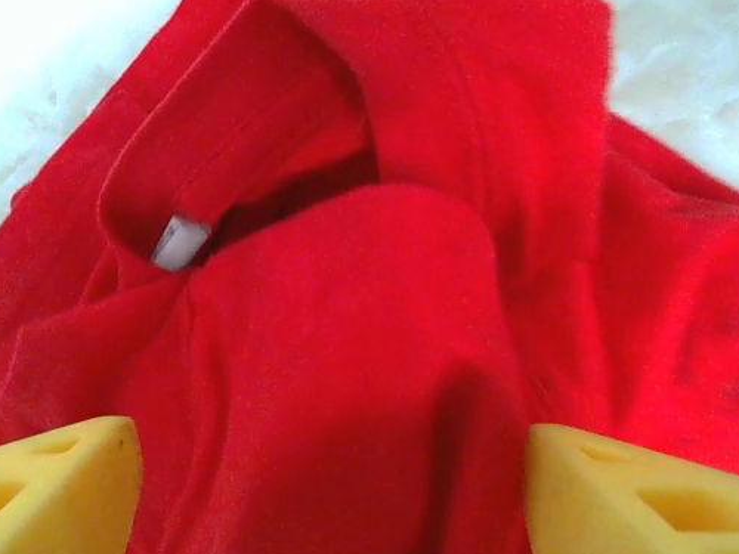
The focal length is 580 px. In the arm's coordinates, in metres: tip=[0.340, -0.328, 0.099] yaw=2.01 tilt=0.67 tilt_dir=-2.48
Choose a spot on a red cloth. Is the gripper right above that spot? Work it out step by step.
Red cloth: at (455, 259)
Where the gripper would land: (330, 450)
Gap right in the picture ≈ 0.021 m
Gap up in the picture ≈ 0.030 m
Picture right, in the arm's axes = (cos(yaw), sin(yaw)) = (cos(2.01), sin(2.01)) = (-0.425, 0.905)
Picture up, in the arm's axes = (-sin(yaw), cos(yaw)) = (-0.905, -0.425)
Move = gap right × picture right + gap up × picture up = 0.021 × (-0.425, 0.905) + 0.030 × (-0.905, -0.425) = (-0.036, 0.006) m
New position = tip + move = (0.340, -0.328) + (-0.036, 0.006) = (0.304, -0.322) m
Length of the move = √((-0.036)² + 0.006²) = 0.036 m
Lined up (within 0.02 m)? 0.036 ≥ 0.02, so no
